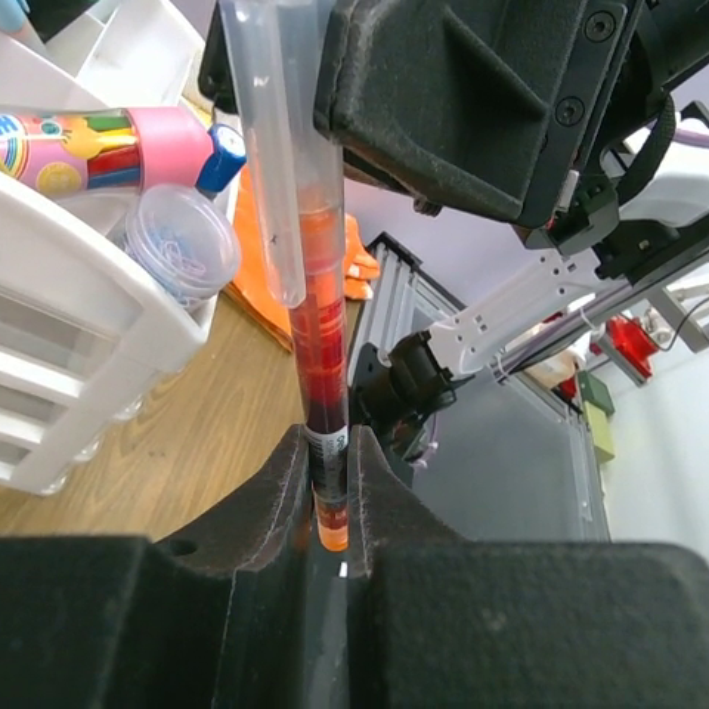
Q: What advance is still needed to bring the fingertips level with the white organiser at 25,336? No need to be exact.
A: around 13 cm
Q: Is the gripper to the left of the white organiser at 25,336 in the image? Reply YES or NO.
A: NO
